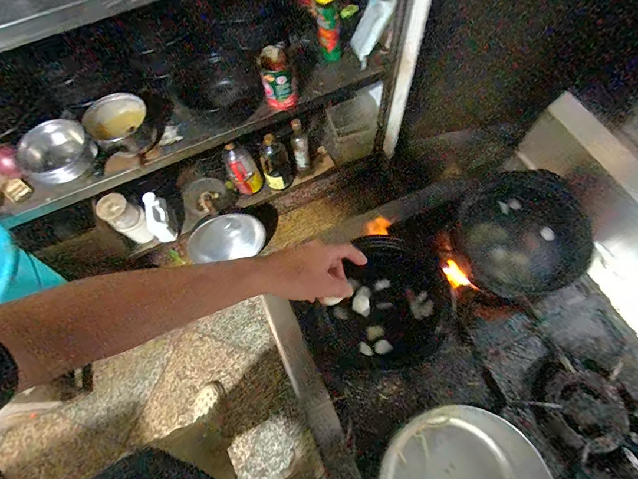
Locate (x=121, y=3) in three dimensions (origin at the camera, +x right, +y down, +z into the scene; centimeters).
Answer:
(-41.9, -49.9, 71.8)

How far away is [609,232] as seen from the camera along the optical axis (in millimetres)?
668

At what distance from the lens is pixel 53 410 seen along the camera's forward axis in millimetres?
1335

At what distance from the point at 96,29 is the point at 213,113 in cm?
34.2

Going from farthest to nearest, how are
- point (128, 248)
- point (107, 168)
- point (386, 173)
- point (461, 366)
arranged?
1. point (386, 173)
2. point (128, 248)
3. point (107, 168)
4. point (461, 366)

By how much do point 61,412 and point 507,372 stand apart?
5.255 feet

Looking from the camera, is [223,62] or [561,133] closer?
[561,133]

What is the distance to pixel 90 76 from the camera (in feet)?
3.299

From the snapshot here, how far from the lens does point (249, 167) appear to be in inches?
50.98

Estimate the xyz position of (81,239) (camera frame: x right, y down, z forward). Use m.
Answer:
(-0.835, 0.001, 1.190)

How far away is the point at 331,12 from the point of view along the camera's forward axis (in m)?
0.990

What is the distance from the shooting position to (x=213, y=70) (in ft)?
3.427

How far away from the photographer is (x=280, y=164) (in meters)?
1.333

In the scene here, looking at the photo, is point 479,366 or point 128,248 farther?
point 128,248

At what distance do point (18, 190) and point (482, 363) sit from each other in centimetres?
130.5

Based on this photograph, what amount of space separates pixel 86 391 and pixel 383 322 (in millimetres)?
1364

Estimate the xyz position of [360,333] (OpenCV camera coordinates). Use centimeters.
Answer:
(7.5, 17.0, 61.3)

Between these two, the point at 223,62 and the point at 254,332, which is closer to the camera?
the point at 223,62

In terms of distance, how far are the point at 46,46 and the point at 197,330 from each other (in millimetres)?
1050

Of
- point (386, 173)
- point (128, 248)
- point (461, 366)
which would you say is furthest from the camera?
point (386, 173)

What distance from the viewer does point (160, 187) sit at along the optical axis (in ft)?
4.187

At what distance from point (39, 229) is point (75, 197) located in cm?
22.4

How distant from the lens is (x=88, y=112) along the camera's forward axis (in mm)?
980
